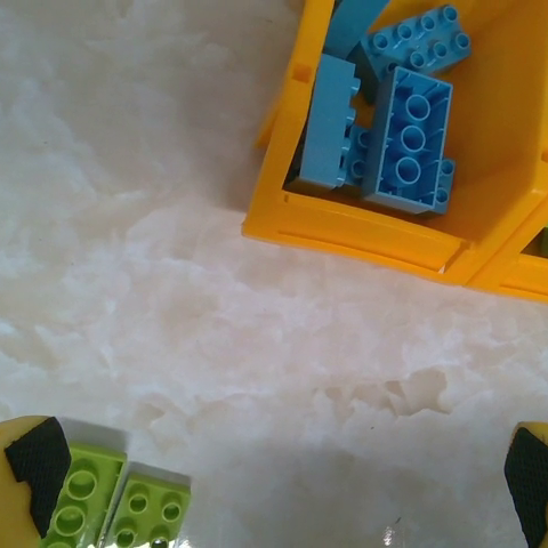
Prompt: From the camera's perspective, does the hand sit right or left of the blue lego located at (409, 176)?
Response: left

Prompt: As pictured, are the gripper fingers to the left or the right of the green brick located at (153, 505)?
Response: right

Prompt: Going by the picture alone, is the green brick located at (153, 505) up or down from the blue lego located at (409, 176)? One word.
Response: down

